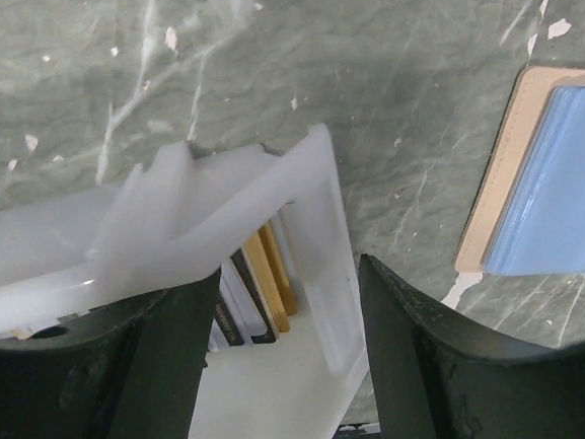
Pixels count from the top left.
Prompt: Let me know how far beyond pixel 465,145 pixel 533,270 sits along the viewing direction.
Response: 1.2 inches

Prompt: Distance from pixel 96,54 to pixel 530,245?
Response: 8.1 inches

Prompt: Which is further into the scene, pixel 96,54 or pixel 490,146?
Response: Pixel 490,146

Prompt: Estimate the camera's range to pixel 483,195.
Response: 7.2 inches

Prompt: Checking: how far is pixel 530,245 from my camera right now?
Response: 7.6 inches

